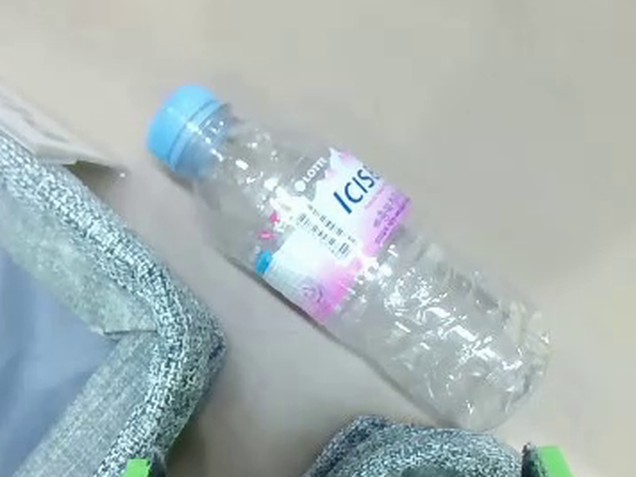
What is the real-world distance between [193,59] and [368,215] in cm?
11.7

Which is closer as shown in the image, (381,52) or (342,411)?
(342,411)

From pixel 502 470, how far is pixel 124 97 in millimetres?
210

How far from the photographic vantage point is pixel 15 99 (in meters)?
0.262

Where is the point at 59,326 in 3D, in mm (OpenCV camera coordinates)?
(-101, 33, 238)

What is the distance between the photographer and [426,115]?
28.3 cm

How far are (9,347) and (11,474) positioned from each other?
0.050m

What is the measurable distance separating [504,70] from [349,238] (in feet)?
0.450

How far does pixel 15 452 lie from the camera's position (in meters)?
0.225

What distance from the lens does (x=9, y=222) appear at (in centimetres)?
22.5

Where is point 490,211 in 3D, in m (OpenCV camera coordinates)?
(0.076, -0.012, 0.278)

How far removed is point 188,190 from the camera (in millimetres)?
263

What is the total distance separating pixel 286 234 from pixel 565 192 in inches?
5.64

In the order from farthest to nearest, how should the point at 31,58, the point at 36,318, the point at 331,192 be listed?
the point at 31,58, the point at 36,318, the point at 331,192

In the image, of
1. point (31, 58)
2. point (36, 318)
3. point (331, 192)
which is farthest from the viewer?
point (31, 58)

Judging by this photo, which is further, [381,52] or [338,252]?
[381,52]

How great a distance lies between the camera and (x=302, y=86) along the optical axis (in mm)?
279

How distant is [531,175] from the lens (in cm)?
28.4

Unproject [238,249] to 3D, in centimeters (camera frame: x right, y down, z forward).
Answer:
(-2.9, 0.4, 23.9)

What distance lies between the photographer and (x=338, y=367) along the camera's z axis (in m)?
0.255

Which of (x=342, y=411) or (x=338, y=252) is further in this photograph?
(x=342, y=411)

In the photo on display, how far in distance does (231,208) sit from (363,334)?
2.83 inches

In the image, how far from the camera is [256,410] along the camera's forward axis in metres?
0.247
